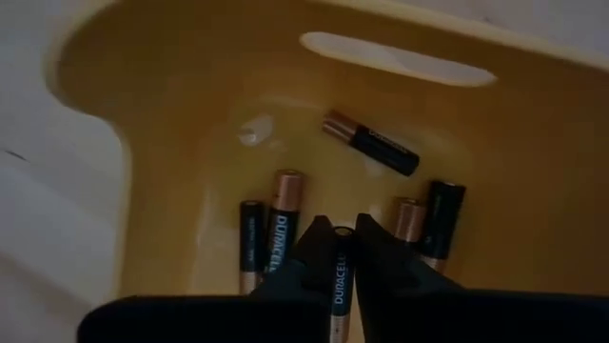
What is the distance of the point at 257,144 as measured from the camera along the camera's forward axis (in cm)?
13.9

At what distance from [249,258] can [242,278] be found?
0.037ft

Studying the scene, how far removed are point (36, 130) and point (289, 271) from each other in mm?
148

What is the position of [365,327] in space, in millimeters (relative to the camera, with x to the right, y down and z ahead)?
(16, 42, 84)

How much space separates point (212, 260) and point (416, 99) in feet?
0.38

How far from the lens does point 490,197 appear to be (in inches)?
5.30

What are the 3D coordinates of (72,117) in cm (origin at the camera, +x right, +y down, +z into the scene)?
(-10.7, -2.6, 14.0)

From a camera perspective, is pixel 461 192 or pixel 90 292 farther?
pixel 90 292

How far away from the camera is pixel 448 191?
5.00 inches

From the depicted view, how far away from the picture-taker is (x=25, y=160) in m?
0.14

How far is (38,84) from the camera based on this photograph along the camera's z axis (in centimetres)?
13.8

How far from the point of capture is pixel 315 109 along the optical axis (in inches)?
5.31

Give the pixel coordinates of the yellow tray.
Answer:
(533, 133)

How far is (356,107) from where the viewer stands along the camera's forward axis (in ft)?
0.44

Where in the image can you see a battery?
[340, 285]

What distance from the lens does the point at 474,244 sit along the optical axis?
0.14 meters

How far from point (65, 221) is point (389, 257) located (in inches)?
6.15

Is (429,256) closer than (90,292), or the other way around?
(429,256)
